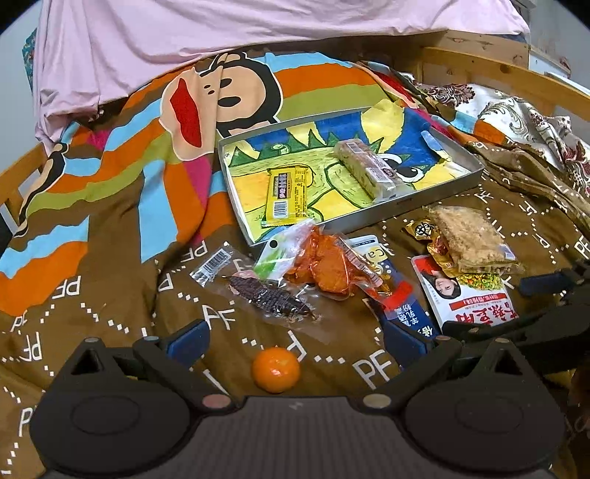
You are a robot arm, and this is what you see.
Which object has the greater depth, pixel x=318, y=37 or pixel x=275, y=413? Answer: pixel x=318, y=37
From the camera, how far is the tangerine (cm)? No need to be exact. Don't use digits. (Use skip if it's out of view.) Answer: seventeen centimetres
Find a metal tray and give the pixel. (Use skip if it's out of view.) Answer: x=368, y=214
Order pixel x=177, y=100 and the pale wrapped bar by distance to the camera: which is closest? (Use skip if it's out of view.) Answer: the pale wrapped bar
